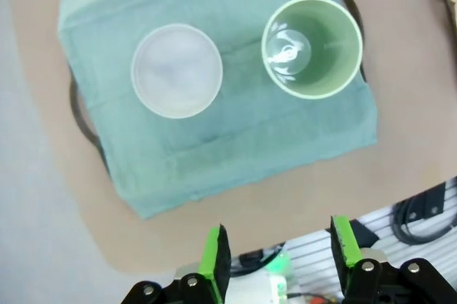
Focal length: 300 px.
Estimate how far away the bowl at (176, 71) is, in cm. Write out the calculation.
Real span ≈ 12.4 cm
Edge pixels: (176, 23), (176, 118)
Span in the image = 118 - 23 = 95 px
Distance = focal length × real span / span in the image = 300 × 12.4 / 95 = 39.2 cm
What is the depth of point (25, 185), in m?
0.40
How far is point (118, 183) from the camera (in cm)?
40.2
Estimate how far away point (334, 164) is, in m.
0.47
